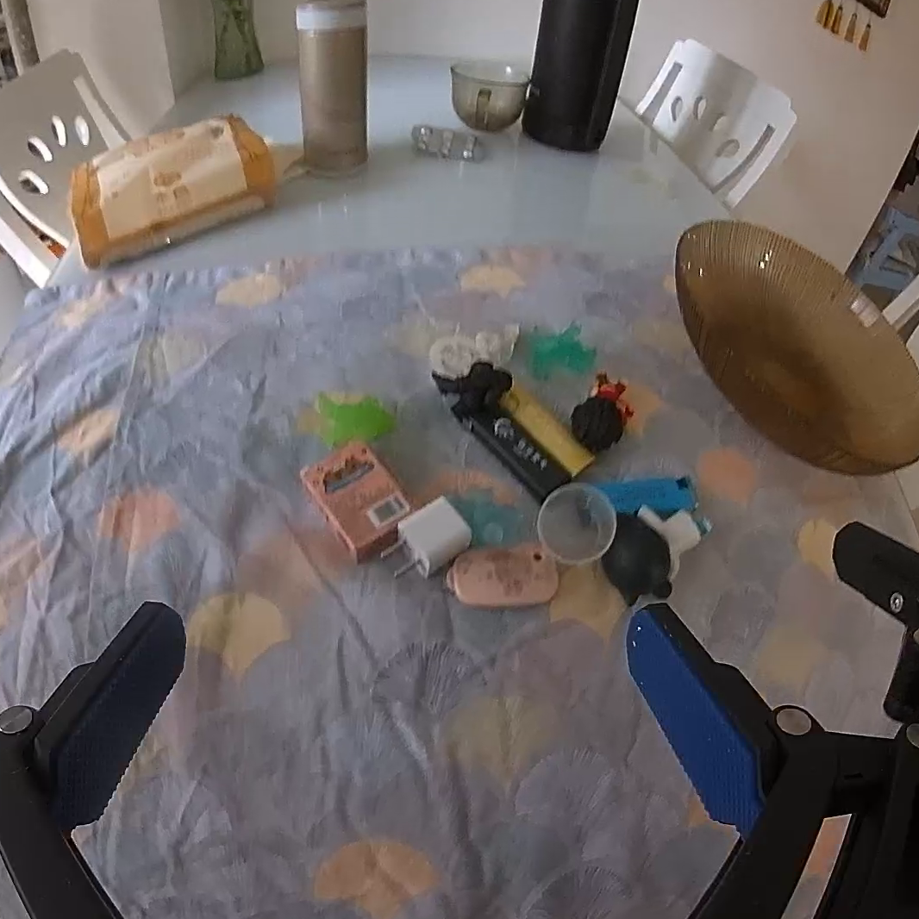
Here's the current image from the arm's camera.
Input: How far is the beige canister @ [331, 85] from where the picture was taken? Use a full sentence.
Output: The estimated depth of the beige canister @ [331, 85] from the camera is 41.9 cm.
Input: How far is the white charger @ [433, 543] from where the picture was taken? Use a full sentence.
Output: The estimated depth of the white charger @ [433, 543] from the camera is 25.9 cm.
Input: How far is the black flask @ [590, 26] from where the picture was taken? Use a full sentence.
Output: The estimated depth of the black flask @ [590, 26] from the camera is 42.3 cm.
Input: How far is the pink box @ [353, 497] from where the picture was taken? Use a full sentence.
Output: The estimated depth of the pink box @ [353, 497] from the camera is 27.8 cm.
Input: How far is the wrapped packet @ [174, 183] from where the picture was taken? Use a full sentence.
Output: The estimated depth of the wrapped packet @ [174, 183] from the camera is 39.4 cm.
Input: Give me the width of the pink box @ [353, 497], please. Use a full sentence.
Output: The estimated width of the pink box @ [353, 497] is 4.3 cm.
